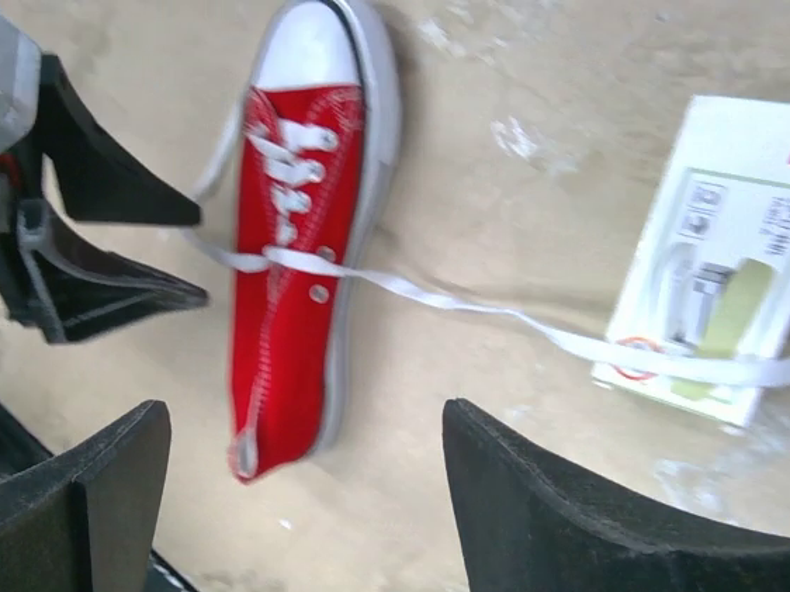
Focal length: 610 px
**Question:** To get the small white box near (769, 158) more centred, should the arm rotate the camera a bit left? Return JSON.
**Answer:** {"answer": "no"}

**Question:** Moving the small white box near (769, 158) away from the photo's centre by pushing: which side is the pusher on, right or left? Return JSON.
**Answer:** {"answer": "left"}

